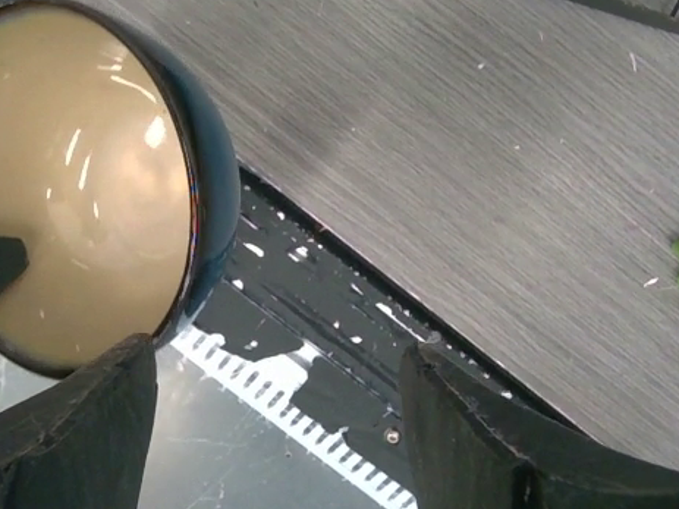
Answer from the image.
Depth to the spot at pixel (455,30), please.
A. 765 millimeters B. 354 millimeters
B
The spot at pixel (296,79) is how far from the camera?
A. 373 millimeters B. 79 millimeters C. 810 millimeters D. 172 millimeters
A
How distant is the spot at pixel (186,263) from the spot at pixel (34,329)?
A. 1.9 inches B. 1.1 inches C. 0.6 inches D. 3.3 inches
D
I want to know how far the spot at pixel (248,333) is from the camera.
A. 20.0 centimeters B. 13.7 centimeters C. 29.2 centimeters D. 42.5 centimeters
D
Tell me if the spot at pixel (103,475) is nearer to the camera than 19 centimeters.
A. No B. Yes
B
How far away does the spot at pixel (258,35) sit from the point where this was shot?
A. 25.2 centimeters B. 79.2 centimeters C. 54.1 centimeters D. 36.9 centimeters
D
